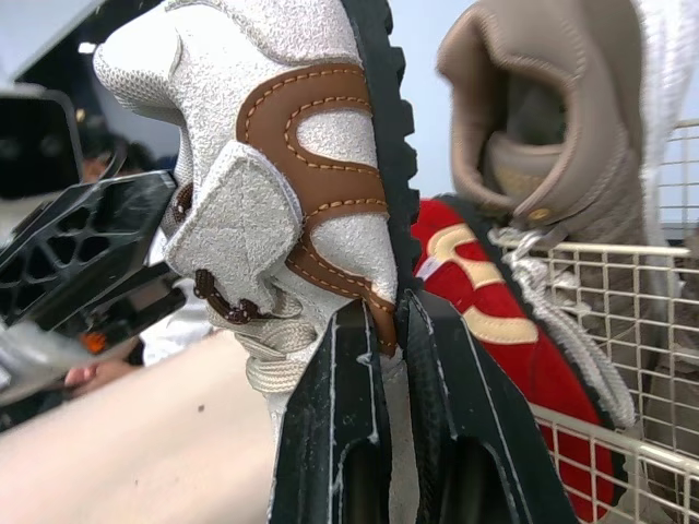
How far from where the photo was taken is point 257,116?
86 millimetres

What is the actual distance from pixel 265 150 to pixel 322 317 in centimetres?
3.9

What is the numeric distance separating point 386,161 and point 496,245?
12.7cm

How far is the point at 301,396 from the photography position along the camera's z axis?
67 millimetres

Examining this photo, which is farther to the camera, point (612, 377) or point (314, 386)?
point (612, 377)

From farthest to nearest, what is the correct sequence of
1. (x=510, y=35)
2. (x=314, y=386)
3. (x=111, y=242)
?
(x=510, y=35) > (x=111, y=242) > (x=314, y=386)

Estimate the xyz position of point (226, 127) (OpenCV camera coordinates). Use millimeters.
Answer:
(-25, -29, 88)

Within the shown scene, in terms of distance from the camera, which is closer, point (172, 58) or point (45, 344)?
point (172, 58)

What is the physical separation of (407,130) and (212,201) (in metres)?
0.046

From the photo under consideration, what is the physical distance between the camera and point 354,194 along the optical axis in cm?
8.8

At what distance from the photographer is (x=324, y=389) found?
66mm

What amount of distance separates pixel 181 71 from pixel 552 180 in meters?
0.149

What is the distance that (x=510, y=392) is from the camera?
0.213 ft

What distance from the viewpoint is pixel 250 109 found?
0.281ft

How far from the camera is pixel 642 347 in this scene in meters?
0.190

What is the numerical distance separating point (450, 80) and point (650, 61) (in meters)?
0.079

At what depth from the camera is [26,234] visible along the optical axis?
125 millimetres

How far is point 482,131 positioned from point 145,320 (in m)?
0.178

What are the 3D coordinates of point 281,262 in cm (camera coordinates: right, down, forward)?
(-1.5, -0.1, 9.5)

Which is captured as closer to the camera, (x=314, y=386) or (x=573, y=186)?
(x=314, y=386)

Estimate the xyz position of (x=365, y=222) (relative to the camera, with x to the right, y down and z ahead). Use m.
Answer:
(0.003, -0.009, 0.090)

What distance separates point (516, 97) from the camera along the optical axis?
207 millimetres

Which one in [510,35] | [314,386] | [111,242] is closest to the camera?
[314,386]
